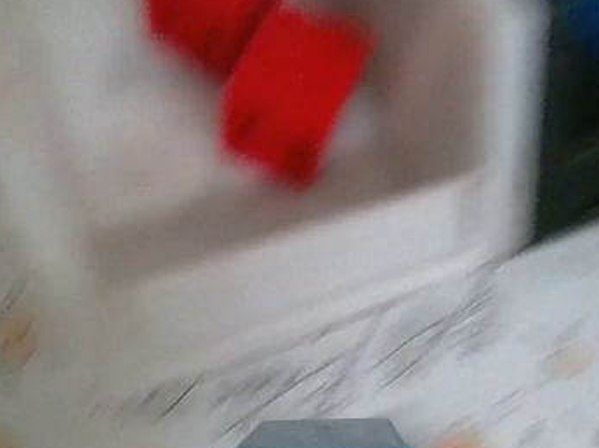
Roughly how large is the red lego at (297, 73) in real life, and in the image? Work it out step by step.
Physical size ≈ 4.6 cm
Edges: (260, 160), (323, 15)
Size in pixels = √((323 − 260)² + (160 − 15)²) = 158 px
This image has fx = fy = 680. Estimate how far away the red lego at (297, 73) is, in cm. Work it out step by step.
Distance = focal length × physical size ÷ size in pixels = 680 × 4.6 ÷ 158 = 19.8 cm
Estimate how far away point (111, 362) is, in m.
0.160
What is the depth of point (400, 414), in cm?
20.2
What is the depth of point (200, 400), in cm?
19.6
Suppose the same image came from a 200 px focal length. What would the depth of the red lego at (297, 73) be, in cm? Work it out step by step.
Distance = focal length × physical size ÷ size in pixels = 200 × 4.6 ÷ 158 = 5.8 cm
